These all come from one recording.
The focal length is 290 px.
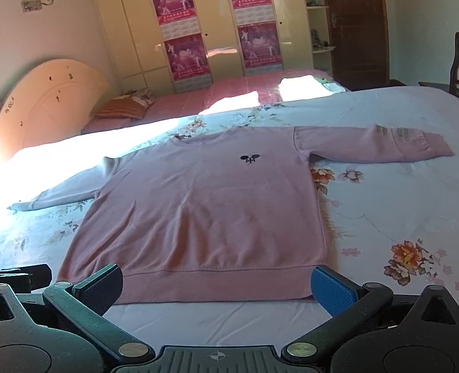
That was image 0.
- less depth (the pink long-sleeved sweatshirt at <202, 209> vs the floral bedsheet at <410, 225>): the floral bedsheet
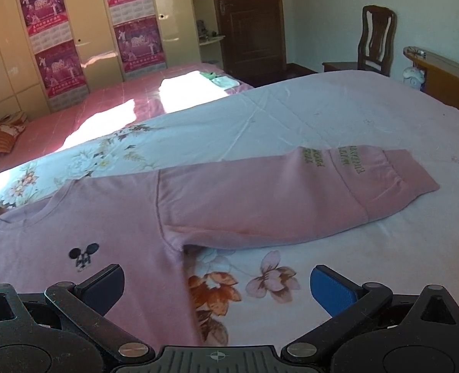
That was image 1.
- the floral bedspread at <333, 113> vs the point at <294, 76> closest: the floral bedspread at <333, 113>
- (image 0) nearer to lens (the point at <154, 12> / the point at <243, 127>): the point at <243, 127>
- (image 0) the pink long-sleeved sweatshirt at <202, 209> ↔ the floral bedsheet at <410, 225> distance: 369 millimeters
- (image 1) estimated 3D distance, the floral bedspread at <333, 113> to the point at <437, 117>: 237 millimeters
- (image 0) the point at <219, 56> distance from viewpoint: 2684 millimeters
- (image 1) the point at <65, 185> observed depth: 427 millimeters
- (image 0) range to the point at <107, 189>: 666 millimeters
